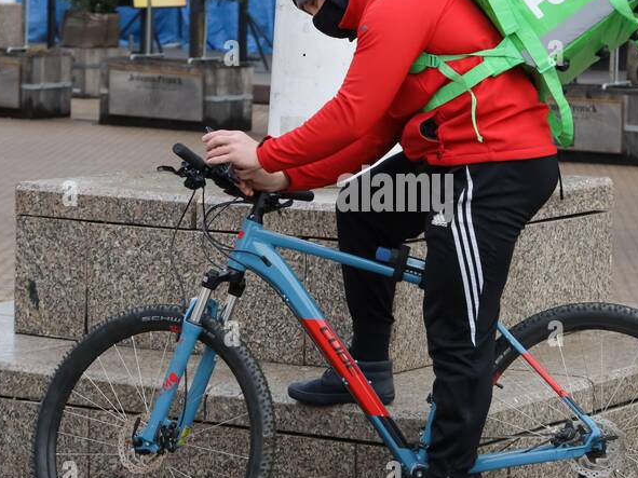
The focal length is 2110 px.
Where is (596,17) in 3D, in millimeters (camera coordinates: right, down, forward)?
(702, -560, 5320)

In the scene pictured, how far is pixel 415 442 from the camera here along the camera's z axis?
5.61 m

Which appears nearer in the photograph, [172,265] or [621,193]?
[172,265]

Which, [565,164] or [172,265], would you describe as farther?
[565,164]

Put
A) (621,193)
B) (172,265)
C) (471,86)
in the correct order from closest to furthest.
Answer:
(471,86), (172,265), (621,193)

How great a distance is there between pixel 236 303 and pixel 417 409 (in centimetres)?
81

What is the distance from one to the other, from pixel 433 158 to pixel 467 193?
14cm

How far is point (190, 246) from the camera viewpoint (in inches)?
259

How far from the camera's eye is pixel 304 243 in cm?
556

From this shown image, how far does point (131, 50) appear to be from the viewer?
22671 mm

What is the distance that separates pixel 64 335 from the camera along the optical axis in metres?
6.87

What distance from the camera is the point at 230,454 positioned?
5878mm

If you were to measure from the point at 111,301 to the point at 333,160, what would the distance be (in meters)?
1.49

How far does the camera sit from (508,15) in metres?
5.24

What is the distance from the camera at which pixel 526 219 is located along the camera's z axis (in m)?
5.38

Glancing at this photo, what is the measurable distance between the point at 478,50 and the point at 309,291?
1.28m

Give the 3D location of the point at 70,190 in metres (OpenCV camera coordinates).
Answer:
(-0.80, -0.16, 6.81)

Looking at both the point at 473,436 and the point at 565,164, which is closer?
the point at 473,436

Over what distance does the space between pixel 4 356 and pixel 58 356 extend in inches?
6.5

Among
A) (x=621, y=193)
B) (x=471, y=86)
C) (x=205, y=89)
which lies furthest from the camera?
(x=205, y=89)

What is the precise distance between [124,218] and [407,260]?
142 cm

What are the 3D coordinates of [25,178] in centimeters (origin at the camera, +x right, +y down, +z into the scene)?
(-219, -45, 1585)

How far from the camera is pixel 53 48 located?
71.7 ft
